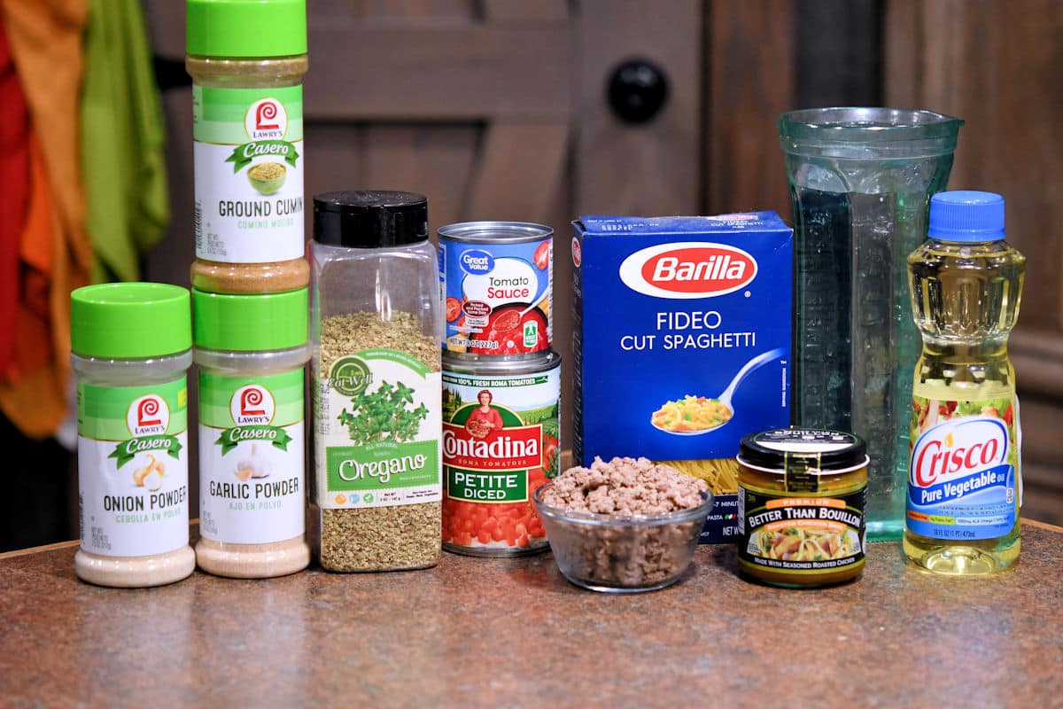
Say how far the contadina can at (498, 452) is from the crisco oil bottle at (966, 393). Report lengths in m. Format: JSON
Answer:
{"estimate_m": 0.264}
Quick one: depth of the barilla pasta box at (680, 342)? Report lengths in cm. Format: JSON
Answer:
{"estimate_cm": 127.6}
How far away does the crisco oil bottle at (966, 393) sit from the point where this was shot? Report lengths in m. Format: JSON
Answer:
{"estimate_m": 1.214}
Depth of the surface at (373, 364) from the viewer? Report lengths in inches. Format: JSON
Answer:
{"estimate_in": 48.0}
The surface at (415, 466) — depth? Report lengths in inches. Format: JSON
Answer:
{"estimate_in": 48.5}
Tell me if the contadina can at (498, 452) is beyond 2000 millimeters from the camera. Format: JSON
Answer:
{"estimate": false}
